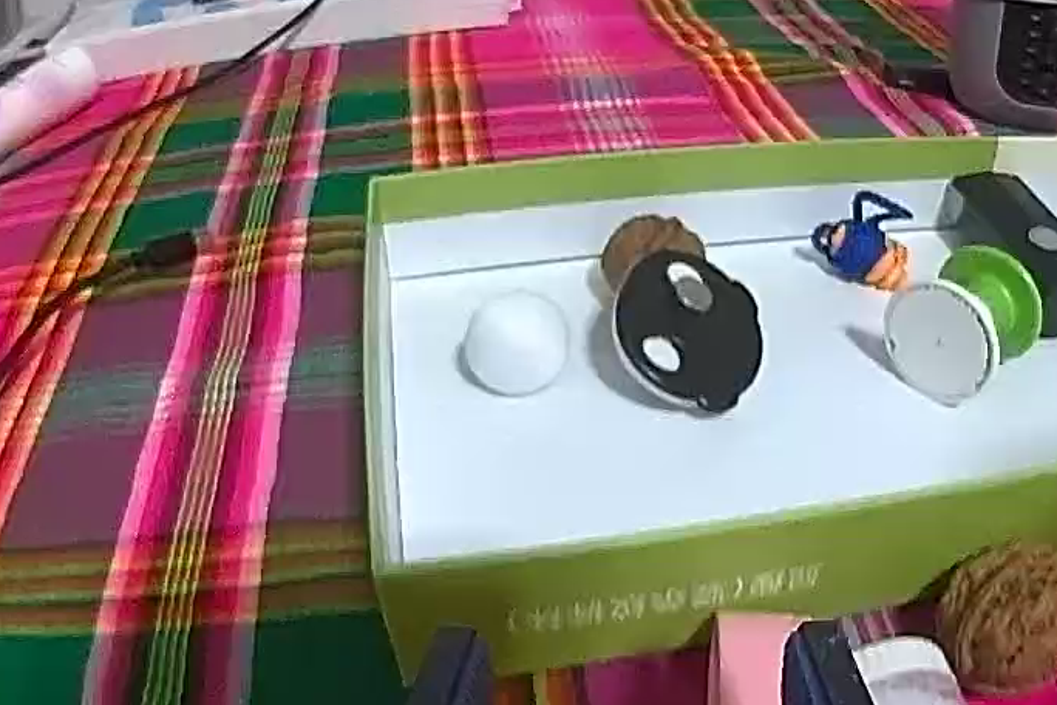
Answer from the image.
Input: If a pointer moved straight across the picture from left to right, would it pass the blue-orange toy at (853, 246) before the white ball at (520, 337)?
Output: no
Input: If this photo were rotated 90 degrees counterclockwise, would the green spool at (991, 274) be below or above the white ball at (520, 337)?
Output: above
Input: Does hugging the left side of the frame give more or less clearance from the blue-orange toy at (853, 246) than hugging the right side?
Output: more
